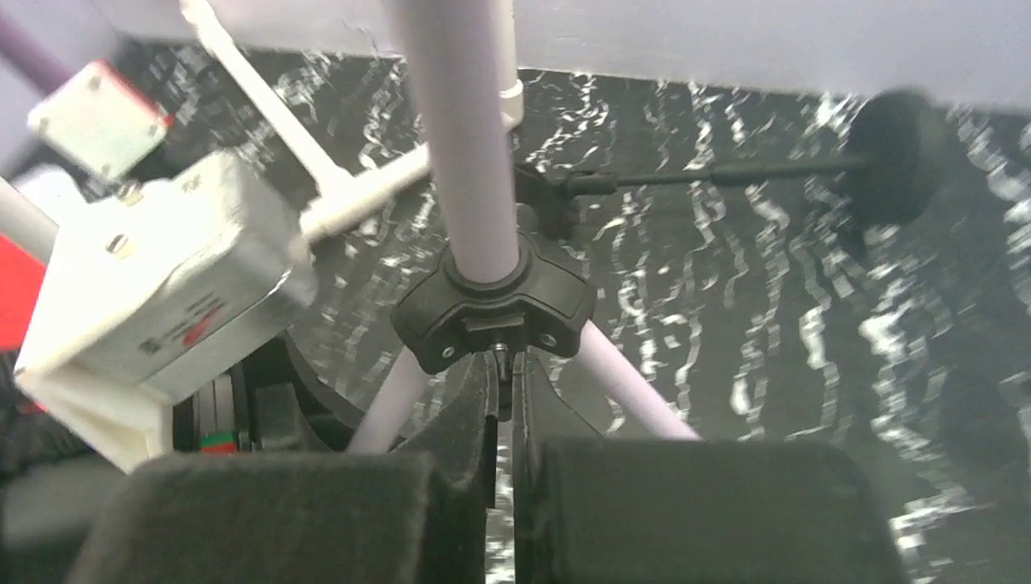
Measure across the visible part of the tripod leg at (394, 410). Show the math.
Real size ≈ 1.3 cm
Opposite edges: (374, 398), (407, 418)
Apparent size = √((407 − 374)² + (418 − 398)²) = 39 px
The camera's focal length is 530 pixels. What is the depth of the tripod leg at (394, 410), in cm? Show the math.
Distance = focal length × real size ÷ apparent size = 530 × 1.3 ÷ 39 = 17.7 cm
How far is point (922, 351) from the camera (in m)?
0.40
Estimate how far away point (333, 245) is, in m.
0.48
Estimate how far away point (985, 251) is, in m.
0.45
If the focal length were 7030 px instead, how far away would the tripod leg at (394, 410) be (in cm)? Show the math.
Distance = focal length × real size ÷ apparent size = 7030 × 1.3 ÷ 39 = 234.3 cm
